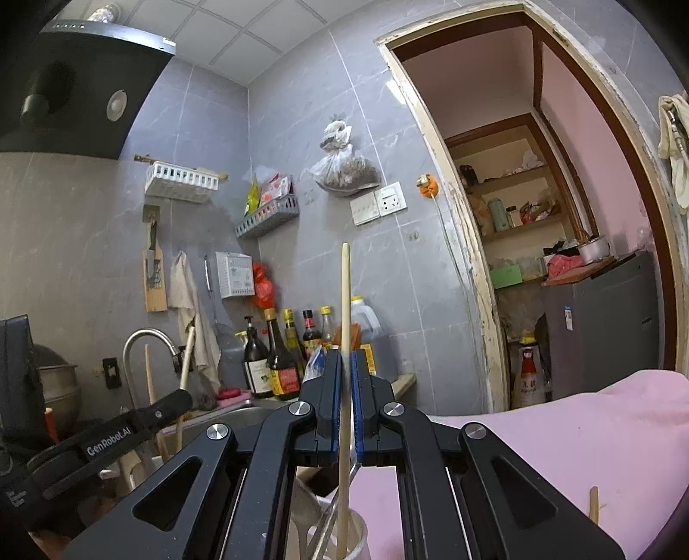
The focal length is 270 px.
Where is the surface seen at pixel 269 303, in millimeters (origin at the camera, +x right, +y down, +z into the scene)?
(-260, 56, 934)

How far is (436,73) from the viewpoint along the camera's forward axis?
1.275 m

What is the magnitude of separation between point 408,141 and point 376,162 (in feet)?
0.408

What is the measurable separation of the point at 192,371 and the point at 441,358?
726 mm

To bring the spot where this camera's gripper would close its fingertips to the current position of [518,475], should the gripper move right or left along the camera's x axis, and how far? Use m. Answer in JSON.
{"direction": "right", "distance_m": 0.045}

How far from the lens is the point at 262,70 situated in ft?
3.492

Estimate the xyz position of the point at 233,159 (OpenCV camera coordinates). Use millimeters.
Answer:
(-483, -568, 1010)

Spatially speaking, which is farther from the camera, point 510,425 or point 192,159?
point 192,159

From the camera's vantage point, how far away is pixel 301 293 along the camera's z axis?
3.042 feet

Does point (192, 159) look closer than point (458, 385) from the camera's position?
No

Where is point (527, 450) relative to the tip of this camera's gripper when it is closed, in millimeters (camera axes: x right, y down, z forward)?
(214, 152, 77)

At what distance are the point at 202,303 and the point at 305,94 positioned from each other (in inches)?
36.77

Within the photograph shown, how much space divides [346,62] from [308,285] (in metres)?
0.935

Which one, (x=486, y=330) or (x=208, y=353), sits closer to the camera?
(x=486, y=330)

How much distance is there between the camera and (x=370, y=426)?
0.247ft

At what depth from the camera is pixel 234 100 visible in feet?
3.485

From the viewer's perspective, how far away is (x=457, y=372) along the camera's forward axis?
0.642 meters

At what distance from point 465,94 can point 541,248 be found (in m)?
1.298

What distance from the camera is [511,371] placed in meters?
1.418

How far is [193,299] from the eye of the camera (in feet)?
2.321

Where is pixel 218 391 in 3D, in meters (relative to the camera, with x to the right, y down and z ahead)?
(-0.377, 0.319, 0.707)

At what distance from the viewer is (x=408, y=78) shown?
0.691 m

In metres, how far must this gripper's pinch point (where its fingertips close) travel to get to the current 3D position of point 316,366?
0.595

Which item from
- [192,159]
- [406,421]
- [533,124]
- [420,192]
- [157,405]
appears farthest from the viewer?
[533,124]

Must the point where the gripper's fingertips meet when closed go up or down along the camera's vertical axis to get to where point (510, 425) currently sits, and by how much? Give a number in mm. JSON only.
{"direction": "down", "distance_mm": 154}

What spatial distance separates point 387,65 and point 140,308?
116.0 centimetres

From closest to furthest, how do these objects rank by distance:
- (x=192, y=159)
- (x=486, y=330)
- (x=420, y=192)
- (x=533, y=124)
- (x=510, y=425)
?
(x=510, y=425) < (x=486, y=330) < (x=420, y=192) < (x=192, y=159) < (x=533, y=124)
